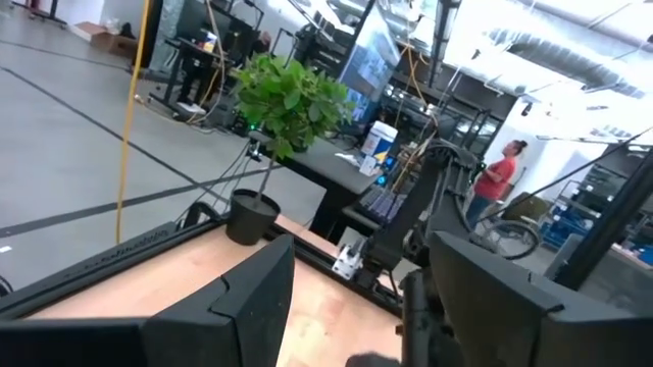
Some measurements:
(1) The point at column 234, row 135 or the point at column 363, row 44: which one is farther away from the camera?
Solution: The point at column 234, row 135, I'd say.
(2) Of the two, the point at column 281, row 67 and the point at column 29, row 83, which one is farther back?
Solution: The point at column 29, row 83.
(3) Tell me how far into the scene the point at column 190, row 147 sits, measured from the camera. Give it in metres.
Solution: About 3.83 m from the camera.
(4) Determine whether the point at column 87, row 184 is positioned at a distance of less than 3 m from the camera.
Solution: yes
(5) How distant is the point at column 363, row 44 from the point at column 87, row 184 in metres?
Solution: I'd say 2.17 m.
(6) how far apart the point at column 281, row 67 and the point at column 190, row 147
Give it in metres.
Solution: Close to 3.58 m.
(7) Give me the range from the camera to the point at column 419, row 39. Give it in metres.
Solution: It's 5.04 m away.
